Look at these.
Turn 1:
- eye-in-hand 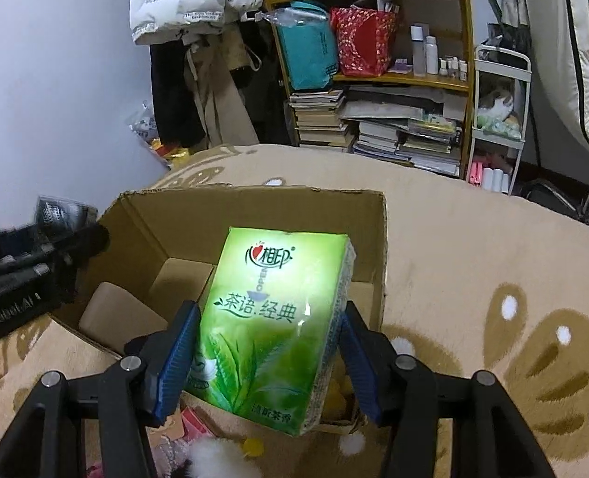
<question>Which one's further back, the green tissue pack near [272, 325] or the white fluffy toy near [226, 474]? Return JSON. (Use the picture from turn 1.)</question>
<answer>{"answer": "white fluffy toy"}</answer>
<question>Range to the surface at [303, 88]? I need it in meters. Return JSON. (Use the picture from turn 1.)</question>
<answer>{"answer_m": 0.951}</answer>
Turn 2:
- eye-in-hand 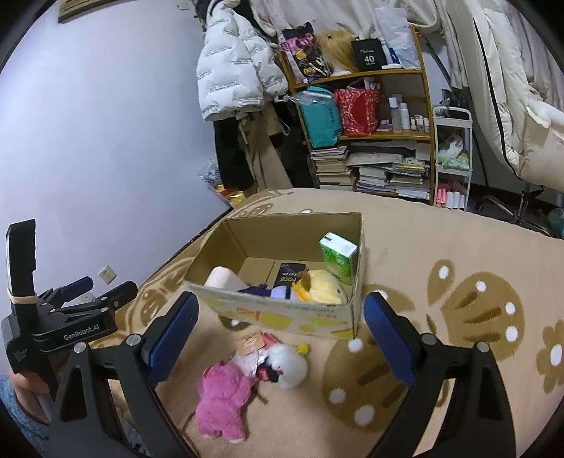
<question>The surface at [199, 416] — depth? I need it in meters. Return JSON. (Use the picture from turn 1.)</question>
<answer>{"answer_m": 0.190}</answer>
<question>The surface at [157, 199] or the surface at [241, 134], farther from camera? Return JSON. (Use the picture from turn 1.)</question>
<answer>{"answer": "surface at [241, 134]"}</answer>
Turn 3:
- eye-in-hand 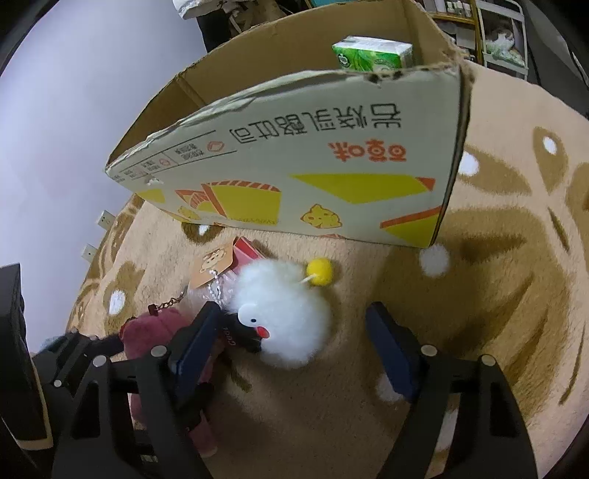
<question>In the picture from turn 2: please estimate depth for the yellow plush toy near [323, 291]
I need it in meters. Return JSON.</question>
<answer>{"answer_m": 0.252}</answer>
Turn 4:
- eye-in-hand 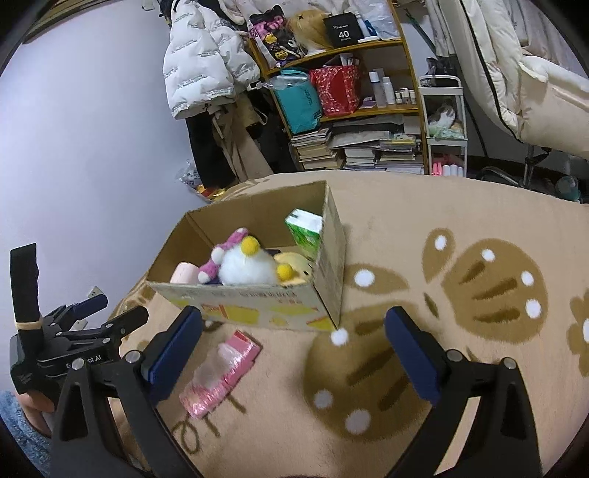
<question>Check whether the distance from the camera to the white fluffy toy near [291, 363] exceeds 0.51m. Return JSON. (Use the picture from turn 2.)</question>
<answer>{"answer": false}</answer>
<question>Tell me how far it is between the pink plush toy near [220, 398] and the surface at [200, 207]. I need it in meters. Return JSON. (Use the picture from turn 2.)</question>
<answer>{"answer_m": 1.301}</answer>
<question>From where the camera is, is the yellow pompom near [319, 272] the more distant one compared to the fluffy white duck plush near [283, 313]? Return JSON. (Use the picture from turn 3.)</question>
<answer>{"answer": true}</answer>
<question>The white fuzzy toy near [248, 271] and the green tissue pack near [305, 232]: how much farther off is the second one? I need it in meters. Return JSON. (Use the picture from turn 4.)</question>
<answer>{"answer_m": 0.071}</answer>
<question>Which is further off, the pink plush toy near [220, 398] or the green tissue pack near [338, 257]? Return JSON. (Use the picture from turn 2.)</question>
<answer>{"answer": "green tissue pack"}</answer>
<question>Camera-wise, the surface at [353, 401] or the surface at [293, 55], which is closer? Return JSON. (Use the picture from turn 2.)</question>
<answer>{"answer": "surface at [353, 401]"}</answer>
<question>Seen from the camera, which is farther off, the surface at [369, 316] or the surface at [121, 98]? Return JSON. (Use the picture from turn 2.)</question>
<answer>{"answer": "surface at [121, 98]"}</answer>
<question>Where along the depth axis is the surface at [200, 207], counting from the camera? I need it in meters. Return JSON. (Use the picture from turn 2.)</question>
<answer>{"answer_m": 1.360}</answer>
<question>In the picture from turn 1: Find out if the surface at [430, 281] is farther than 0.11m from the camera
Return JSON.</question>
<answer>{"answer": true}</answer>
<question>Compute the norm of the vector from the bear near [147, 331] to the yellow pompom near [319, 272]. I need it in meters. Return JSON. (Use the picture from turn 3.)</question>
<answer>{"answer_m": 0.114}</answer>
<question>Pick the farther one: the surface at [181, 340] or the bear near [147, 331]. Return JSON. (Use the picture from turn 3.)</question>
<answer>{"answer": "bear near [147, 331]"}</answer>
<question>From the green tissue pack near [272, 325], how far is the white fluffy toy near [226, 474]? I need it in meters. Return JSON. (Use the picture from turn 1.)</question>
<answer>{"answer_m": 0.134}</answer>
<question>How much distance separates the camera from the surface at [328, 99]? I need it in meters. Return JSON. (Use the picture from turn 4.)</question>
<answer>{"answer_m": 0.892}</answer>
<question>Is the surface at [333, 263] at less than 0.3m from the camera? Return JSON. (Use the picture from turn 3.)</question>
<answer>{"answer": true}</answer>
